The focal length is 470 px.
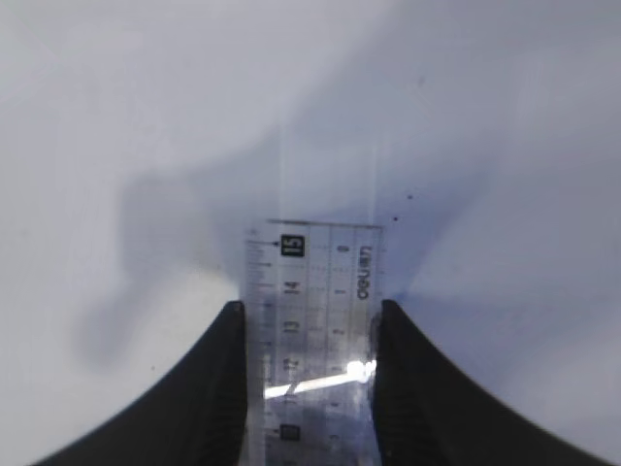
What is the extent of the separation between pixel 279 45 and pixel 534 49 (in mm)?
60

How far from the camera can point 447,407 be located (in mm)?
73

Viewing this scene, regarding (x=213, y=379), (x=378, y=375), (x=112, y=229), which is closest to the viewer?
(x=213, y=379)

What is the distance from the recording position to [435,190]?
0.120m

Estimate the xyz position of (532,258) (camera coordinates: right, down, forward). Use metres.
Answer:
(0.057, 0.012, 0.123)

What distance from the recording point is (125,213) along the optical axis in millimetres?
124

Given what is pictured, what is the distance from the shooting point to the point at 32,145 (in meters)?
0.121

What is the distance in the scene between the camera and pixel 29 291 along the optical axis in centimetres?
13.0

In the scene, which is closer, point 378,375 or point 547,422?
point 378,375

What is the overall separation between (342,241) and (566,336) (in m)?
0.071

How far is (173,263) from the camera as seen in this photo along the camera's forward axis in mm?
126

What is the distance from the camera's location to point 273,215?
0.123 metres

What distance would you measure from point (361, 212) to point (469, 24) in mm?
51

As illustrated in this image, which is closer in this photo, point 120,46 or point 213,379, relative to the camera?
point 213,379

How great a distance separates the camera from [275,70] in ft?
0.379

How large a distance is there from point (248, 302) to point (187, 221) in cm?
2.8

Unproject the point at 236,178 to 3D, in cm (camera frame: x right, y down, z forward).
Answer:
(-1.9, -0.9, 12.1)

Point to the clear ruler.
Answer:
[312, 321]
